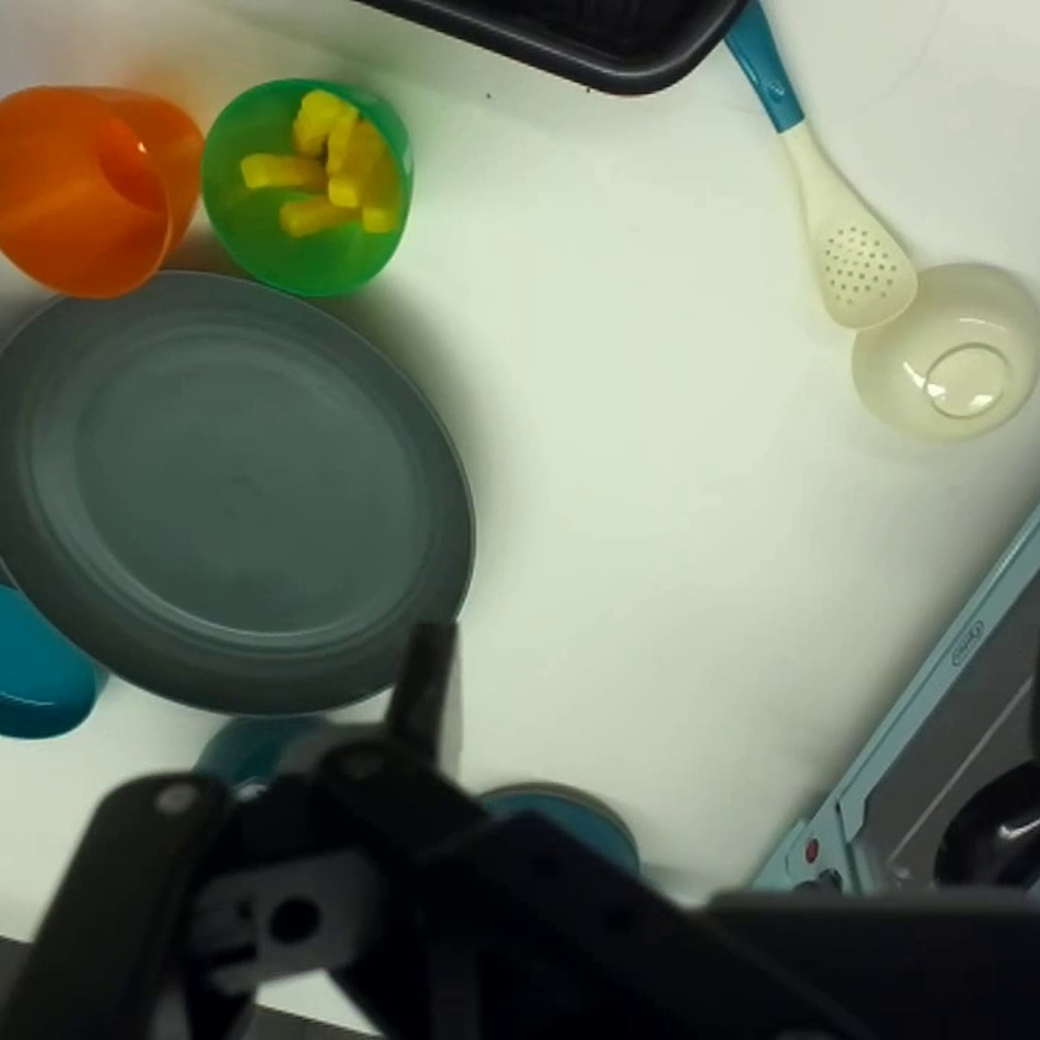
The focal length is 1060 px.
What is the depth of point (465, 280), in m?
0.476
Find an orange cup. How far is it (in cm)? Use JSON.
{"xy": [70, 188], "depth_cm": 45.1}
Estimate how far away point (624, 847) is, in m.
0.650
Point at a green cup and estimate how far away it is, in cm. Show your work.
Pixel: (304, 259)
Edges: (307, 80), (307, 296)
Apparent size = 296 − 80 = 216 px
Physical size ≈ 8.0 cm
Depth = focal length × physical size / apparent size = 1060 × 8.0 / 216 = 39.3 cm
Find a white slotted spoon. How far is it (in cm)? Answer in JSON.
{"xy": [858, 269], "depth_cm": 44.8}
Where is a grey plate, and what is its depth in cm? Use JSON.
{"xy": [224, 475], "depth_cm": 55.1}
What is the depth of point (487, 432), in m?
0.516
